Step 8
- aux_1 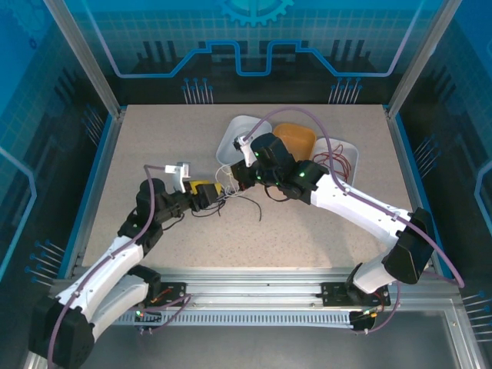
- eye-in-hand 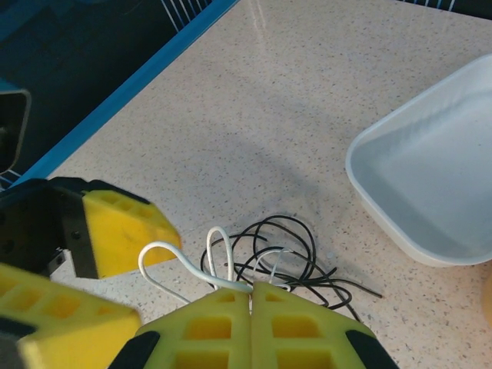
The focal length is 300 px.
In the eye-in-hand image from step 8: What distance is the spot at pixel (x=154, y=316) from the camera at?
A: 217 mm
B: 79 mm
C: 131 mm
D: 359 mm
D
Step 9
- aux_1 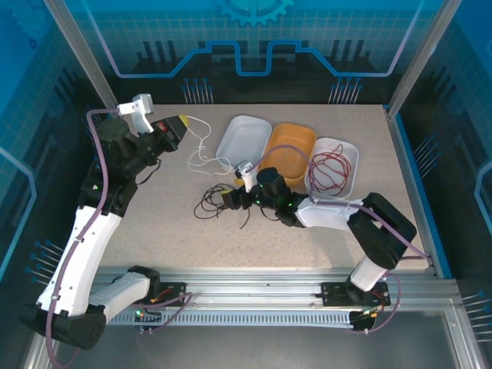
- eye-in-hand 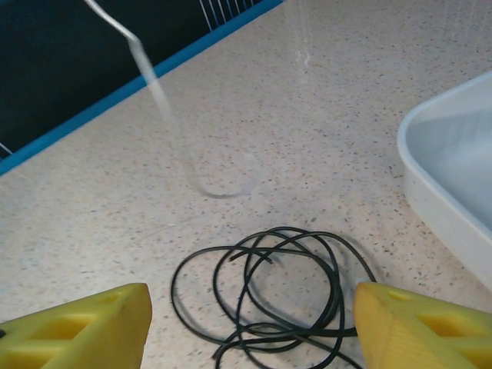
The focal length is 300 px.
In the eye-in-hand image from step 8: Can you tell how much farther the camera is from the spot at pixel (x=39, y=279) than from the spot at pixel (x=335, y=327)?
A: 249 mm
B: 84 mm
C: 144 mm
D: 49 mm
D
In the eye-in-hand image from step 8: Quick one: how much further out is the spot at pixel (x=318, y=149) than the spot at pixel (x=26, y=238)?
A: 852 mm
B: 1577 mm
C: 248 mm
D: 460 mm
C
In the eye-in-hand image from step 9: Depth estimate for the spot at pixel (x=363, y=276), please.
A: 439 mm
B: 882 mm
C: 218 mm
C
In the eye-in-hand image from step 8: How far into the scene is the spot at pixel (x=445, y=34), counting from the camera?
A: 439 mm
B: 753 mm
A
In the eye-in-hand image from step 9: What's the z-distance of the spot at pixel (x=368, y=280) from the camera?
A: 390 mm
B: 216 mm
B
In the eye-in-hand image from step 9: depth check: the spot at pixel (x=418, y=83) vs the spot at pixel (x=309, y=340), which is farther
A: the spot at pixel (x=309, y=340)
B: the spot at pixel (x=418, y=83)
B
